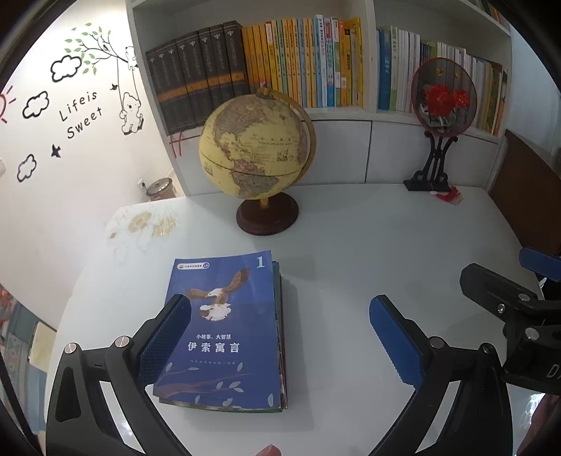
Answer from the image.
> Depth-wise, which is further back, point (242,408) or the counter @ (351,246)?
The counter @ (351,246).
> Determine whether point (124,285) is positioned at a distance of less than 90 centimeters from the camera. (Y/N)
Y
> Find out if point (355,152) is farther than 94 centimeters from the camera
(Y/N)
N
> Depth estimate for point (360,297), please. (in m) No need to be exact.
The camera is 0.32 meters from point (360,297).
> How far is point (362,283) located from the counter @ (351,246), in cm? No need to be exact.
My estimate is 8 centimeters.
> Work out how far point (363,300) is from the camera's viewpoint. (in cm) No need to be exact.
The camera is 31 centimeters from point (363,300).
